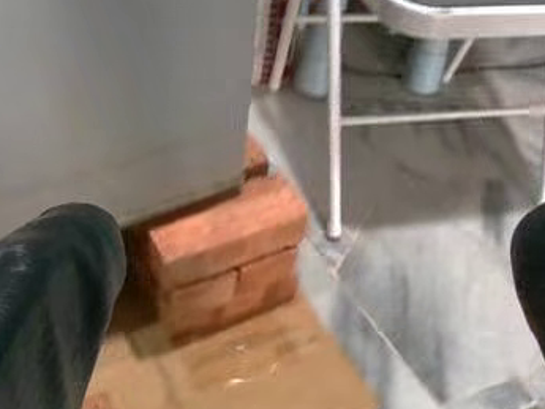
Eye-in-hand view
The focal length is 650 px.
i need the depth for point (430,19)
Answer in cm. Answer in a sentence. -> Point (430,19) appears at a camera distance of 82.0 centimeters.
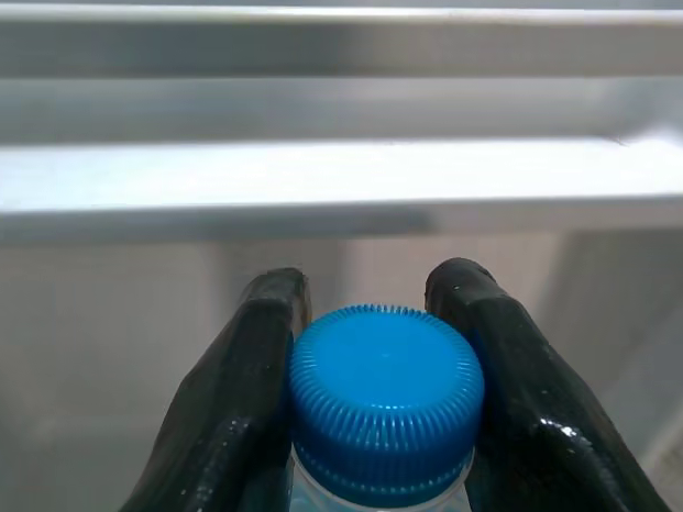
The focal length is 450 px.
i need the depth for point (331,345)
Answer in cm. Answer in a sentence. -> Point (331,345) appears at a camera distance of 7.0 centimeters.
